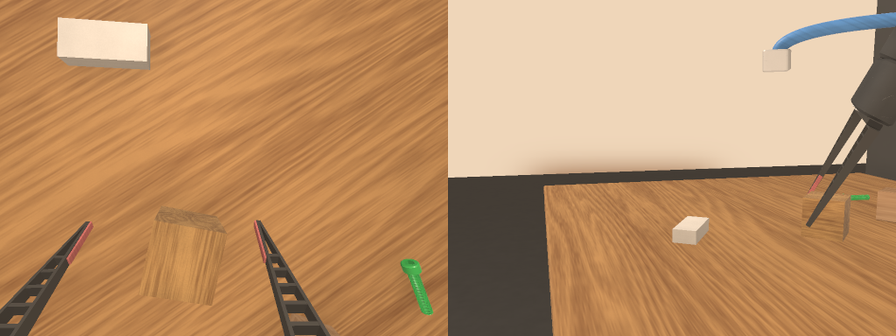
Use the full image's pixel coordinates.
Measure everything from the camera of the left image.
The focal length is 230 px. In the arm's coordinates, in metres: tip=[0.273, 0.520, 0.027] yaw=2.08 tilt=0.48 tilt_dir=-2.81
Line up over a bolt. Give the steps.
Bolt: pixel (417, 284)
Where the gripper would land: (175, 213)
Offset right in the image ~ 0.196 m
Offset up in the image ~ -0.060 m
Image right, in the arm's axes = (cos(yaw), sin(yaw)) = (cos(2.08), sin(2.08)) = (-0.487, 0.873)
Image up, in the arm's axes = (-sin(yaw), cos(yaw)) = (-0.873, -0.487)
Move = offset right * image right + offset up * image up = 0.196 * (-0.487, 0.873) + (-0.060) * (-0.873, -0.487) = (-0.043, 0.200) m
New position = tip + move = (0.273, 0.520) + (-0.043, 0.200) = (0.230, 0.720) m
Length of the move = sqrt((-0.043)**2 + 0.200**2) = 0.205 m
Lined up before moving (within 0.02 m)? 0.205 >= 0.02, so no
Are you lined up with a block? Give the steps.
Block: pixel (104, 44)
Where the gripper would land: (175, 213)
Offset right in the image ~ -0.046 m
Offset up in the image ~ 0.120 m
Image right, in the arm's axes = (cos(yaw), sin(yaw)) = (cos(2.08), sin(2.08)) = (-0.487, 0.873)
Image up, in the arm's axes = (-sin(yaw), cos(yaw)) = (-0.873, -0.487)
Move = offset right * image right + offset up * image up = -0.046 * (-0.487, 0.873) + 0.120 * (-0.873, -0.487) = (-0.082, -0.099) m
New position = tip + move = (0.273, 0.520) + (-0.082, -0.099) = (0.191, 0.421) m
Length of the move = sqrt((-0.082)**2 + (-0.099)**2) = 0.129 m
Lined up (within 0.02 m)? 0.129 >= 0.02, so no
